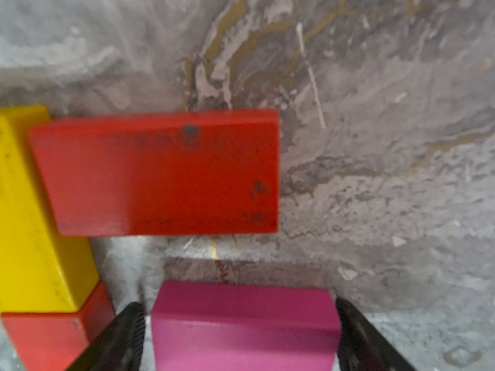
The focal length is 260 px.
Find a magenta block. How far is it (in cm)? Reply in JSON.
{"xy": [230, 334], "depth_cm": 8.1}
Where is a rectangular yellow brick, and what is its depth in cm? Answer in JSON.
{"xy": [35, 269], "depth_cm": 7.7}
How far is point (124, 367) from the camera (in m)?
0.083
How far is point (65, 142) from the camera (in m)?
0.062
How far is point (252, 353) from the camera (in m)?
0.084
